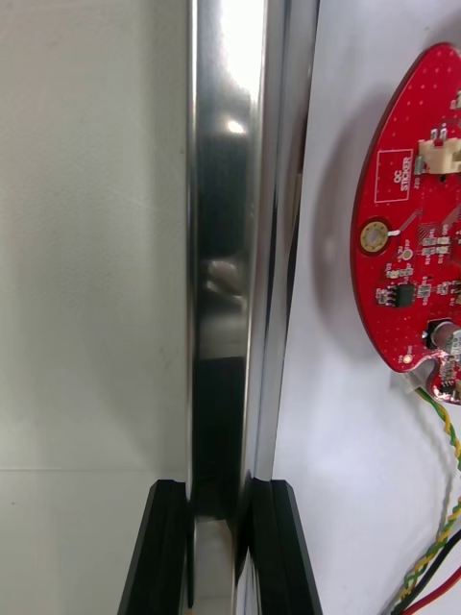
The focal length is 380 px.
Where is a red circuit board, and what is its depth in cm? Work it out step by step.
Position in the image: (413, 241)
Edge pixels: (405, 75), (405, 372)
Apparent size = 372 - 75 = 297 px
True size ~ 6.0 cm
Distance = focal length * true size / apparent size = 380 * 6.0 / 297 = 7.7 cm
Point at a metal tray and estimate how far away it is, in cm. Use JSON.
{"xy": [225, 241], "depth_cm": 6.3}
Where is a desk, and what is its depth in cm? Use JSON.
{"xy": [85, 241], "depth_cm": 8.8}
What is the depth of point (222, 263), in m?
0.064
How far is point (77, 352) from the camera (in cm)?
9.8
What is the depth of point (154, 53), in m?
0.075
